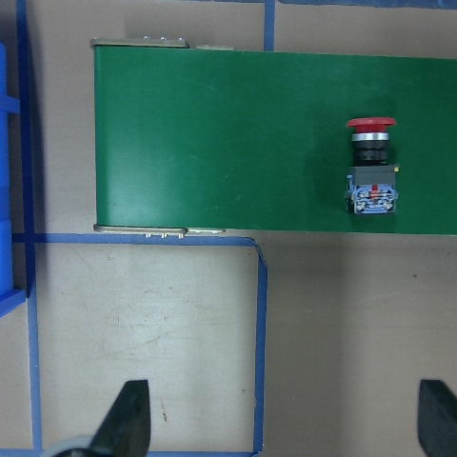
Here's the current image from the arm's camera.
Input: In the direction the gripper is pointing, how far off is the red cap seen at <364, 124>?
1: 37.9 centimeters
2: 63.1 centimeters
3: 22.8 centimeters
4: 104.9 centimeters
Output: 3
Input: How far is the red cap seen at <364, 124> laterally from where the fingertips are?
1: right by 7.9 centimeters
2: left by 7.9 centimeters
Output: 1
